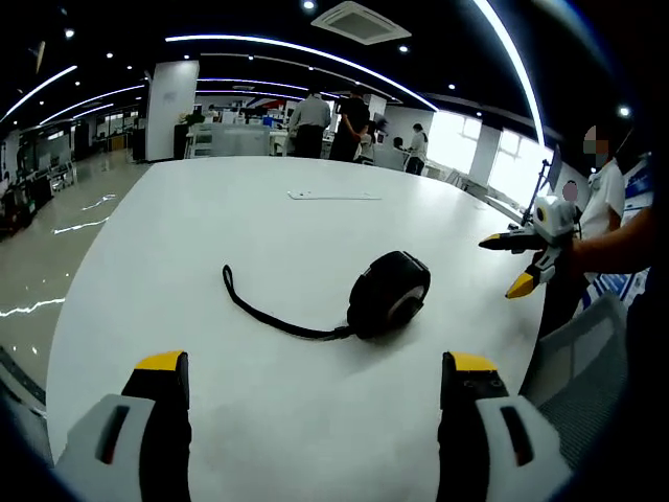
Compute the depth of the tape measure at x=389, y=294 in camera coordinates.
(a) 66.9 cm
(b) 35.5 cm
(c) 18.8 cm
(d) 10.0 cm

c

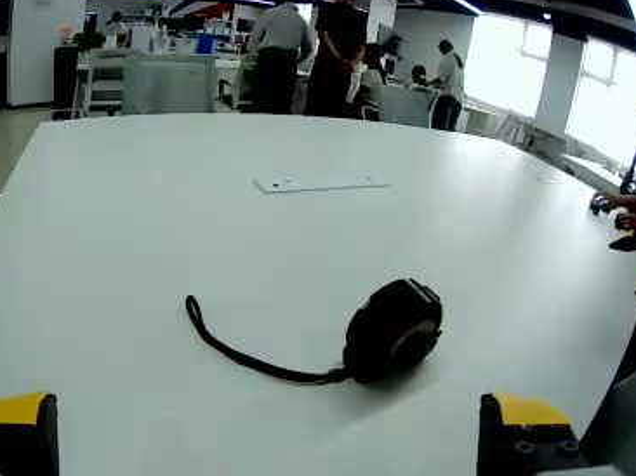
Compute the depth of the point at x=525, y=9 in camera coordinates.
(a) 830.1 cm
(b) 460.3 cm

b

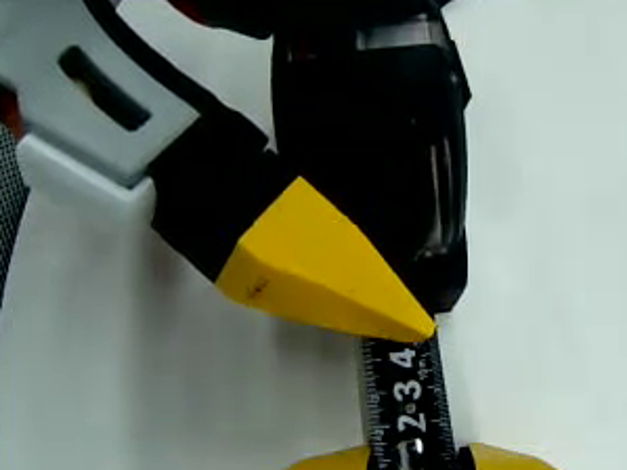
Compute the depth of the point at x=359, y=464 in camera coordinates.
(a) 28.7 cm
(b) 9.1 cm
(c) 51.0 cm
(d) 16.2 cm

b

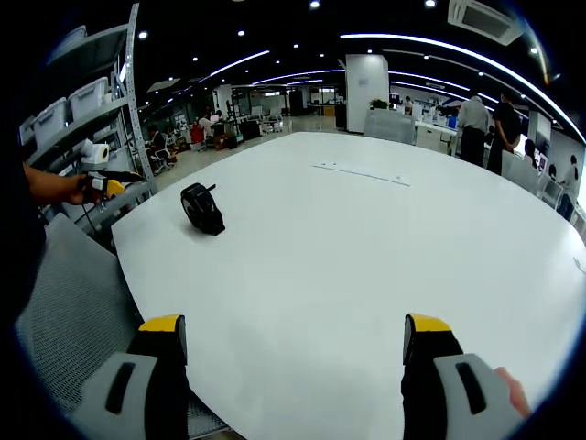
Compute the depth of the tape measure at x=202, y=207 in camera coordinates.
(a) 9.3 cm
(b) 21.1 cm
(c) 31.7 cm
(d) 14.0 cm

c

